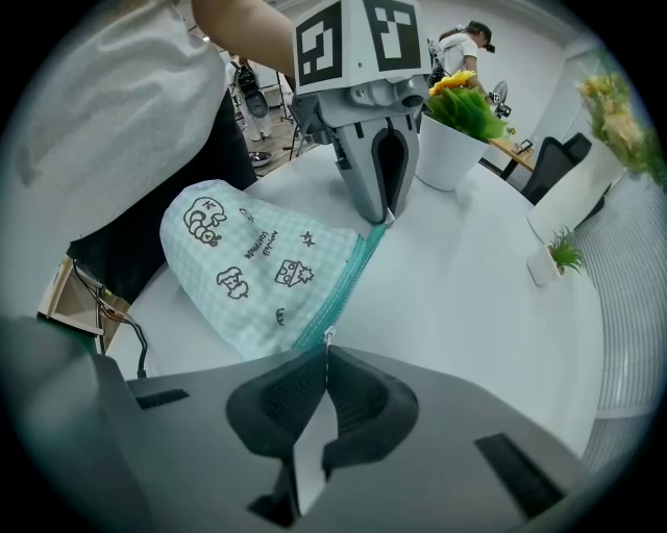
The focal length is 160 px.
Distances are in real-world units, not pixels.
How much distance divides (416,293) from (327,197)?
0.156 metres

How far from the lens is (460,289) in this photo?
0.444 ft

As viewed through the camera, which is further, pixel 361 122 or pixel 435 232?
pixel 435 232

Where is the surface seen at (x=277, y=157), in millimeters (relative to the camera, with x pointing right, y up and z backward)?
(-642, 1332, -1643)

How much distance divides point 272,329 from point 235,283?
40 millimetres

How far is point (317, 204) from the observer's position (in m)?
0.190

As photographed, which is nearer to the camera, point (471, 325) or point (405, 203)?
point (471, 325)

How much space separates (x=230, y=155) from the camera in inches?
7.49

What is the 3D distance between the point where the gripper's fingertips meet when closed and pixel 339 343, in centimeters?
2.0

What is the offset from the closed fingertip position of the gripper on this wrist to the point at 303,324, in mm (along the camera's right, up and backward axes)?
(-13, 10, -6)

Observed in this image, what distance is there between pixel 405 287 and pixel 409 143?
0.468 feet

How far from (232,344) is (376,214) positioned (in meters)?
0.172

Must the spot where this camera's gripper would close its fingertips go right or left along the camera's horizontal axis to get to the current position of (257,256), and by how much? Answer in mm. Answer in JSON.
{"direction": "left", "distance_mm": 50}

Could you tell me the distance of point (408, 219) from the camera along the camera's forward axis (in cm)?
17.8

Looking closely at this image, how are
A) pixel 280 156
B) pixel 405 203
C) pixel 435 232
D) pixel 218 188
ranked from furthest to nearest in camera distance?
pixel 280 156, pixel 405 203, pixel 435 232, pixel 218 188

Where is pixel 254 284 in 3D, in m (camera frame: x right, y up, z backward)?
(-0.052, -0.012, -0.103)

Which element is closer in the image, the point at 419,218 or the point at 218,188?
the point at 218,188

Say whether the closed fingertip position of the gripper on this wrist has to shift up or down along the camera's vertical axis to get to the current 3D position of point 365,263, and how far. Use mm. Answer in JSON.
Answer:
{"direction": "up", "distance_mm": 56}

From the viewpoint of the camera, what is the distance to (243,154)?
21.1 centimetres

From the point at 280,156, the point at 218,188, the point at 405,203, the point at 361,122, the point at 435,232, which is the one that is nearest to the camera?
the point at 361,122

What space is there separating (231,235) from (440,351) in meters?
0.196

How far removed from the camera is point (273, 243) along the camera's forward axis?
0.138 meters

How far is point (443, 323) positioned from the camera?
0.399 feet

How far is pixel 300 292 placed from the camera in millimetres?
117

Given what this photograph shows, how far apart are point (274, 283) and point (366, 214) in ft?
0.394

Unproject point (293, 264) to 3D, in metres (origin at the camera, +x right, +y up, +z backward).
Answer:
(-0.031, 0.002, -0.128)

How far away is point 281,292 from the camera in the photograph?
0.113 meters
